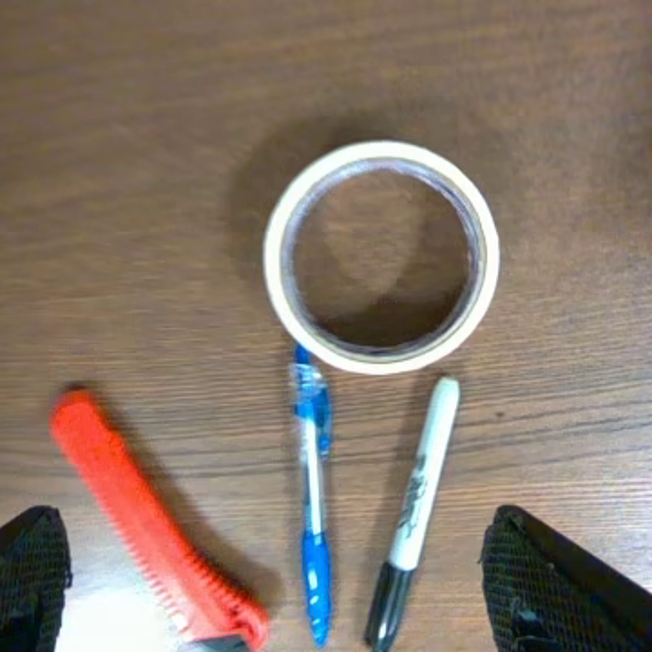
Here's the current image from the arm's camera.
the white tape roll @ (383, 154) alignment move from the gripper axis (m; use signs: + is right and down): [0.041, -0.031]
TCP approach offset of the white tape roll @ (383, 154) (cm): 17.1
